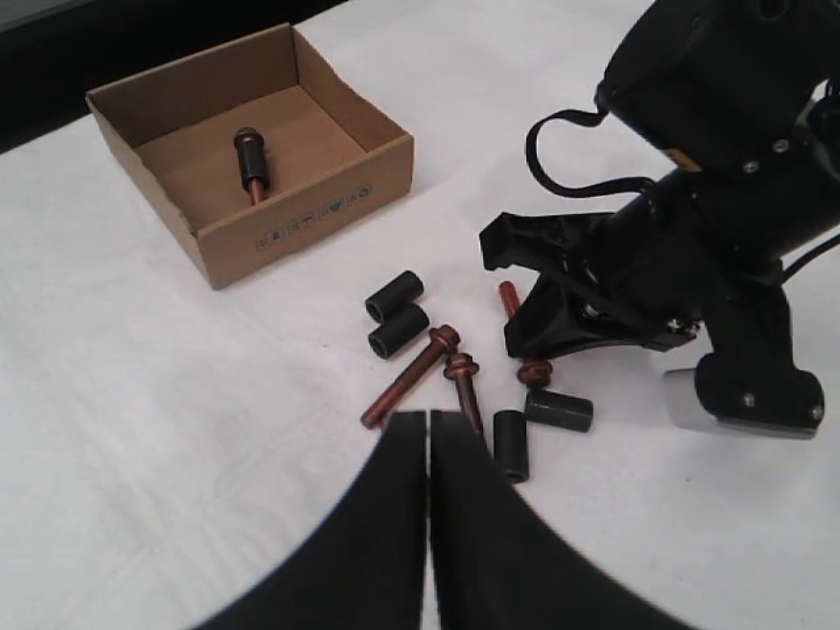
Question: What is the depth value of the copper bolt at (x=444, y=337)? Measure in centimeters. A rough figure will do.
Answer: 36 cm.

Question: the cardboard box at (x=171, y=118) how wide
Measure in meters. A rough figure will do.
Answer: 0.15 m.

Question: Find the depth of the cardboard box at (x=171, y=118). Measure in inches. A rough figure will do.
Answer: 18 in.

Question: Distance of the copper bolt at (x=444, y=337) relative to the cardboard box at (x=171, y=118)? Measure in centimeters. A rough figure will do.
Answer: 26 cm.

